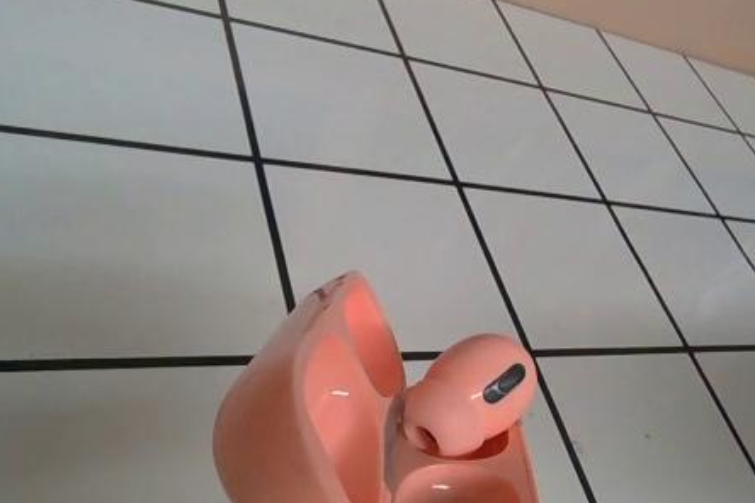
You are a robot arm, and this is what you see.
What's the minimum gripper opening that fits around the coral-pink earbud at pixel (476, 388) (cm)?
Approximately 1.4 cm
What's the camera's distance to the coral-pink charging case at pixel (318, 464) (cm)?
Approximately 6.3 cm
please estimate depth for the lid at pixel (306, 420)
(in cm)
Approximately 6.3 cm
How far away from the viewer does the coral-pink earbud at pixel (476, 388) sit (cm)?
Approximately 9.6 cm
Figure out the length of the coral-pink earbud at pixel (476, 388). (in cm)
Approximately 2.1 cm
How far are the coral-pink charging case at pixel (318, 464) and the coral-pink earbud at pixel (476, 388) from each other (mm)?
Approximately 38 mm
